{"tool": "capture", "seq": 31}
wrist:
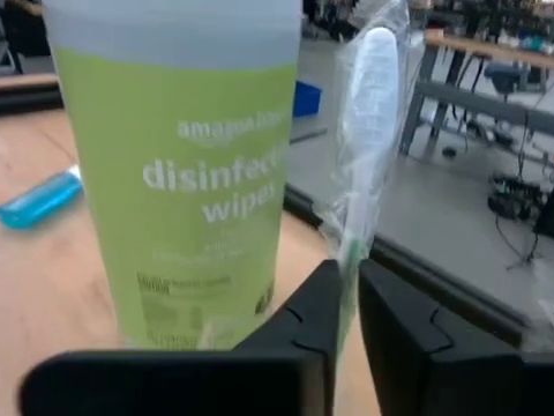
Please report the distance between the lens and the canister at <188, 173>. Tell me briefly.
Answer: 16 cm or so.
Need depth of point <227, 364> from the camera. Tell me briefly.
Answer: 4 cm, roughly.
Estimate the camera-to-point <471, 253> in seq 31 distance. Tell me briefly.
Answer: Looks like 176 cm.
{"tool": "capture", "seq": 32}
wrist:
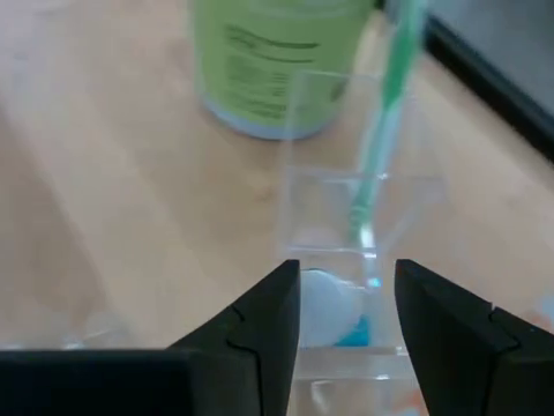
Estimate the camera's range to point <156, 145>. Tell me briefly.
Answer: It's 24 cm away.
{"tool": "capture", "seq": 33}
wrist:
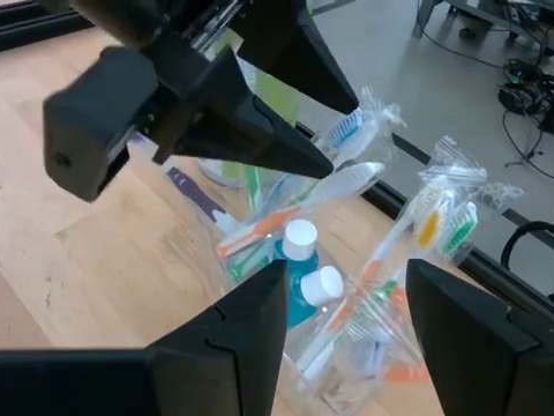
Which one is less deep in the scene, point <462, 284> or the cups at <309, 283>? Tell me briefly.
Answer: The nearer one is point <462, 284>.
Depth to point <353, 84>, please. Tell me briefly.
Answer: Somewhere near 206 cm.
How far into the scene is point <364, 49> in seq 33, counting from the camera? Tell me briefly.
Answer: About 232 cm from the camera.
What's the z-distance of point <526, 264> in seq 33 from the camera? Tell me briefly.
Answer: 134 cm or so.
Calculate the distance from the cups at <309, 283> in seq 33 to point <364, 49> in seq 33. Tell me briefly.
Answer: It's about 238 cm.
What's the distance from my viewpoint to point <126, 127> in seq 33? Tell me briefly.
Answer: Looks like 12 cm.
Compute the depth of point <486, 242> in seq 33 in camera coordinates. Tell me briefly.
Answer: 143 cm or so.
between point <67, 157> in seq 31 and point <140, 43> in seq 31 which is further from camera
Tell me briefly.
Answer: Point <67, 157> in seq 31 lies farther out.
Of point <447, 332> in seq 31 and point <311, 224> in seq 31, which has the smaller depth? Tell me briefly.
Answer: Point <447, 332> in seq 31.
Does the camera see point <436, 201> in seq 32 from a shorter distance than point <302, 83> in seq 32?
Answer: no
